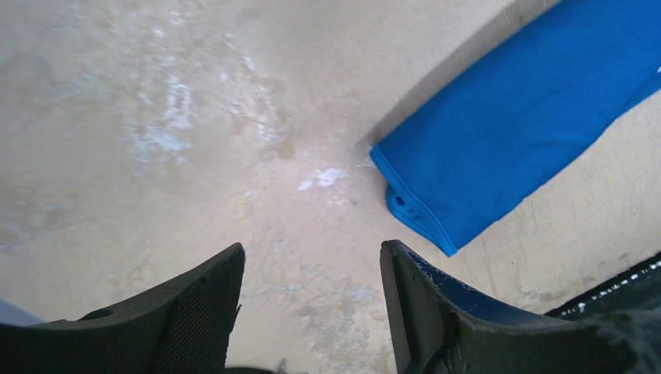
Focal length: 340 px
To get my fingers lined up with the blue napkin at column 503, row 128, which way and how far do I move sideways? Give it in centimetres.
right 11
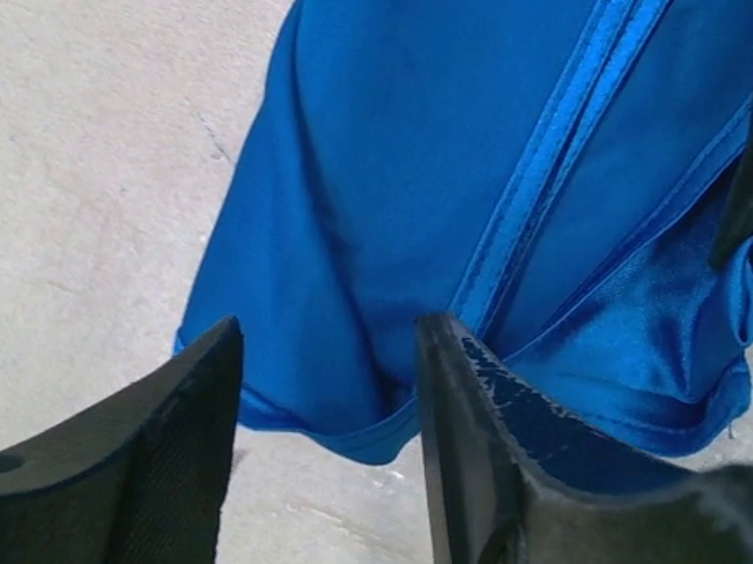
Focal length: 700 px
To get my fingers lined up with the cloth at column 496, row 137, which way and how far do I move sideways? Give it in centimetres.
right 4
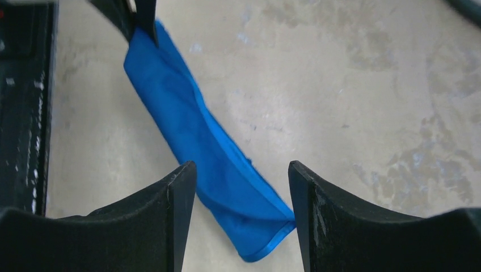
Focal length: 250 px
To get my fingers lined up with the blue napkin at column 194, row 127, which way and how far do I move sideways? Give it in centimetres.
left 4
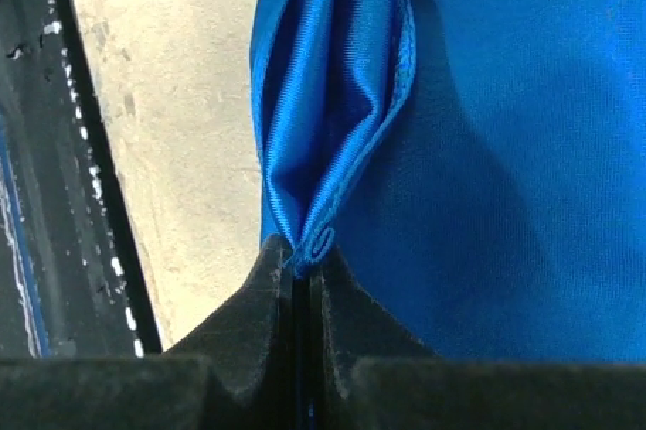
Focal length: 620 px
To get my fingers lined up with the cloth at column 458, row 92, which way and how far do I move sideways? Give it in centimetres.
right 4
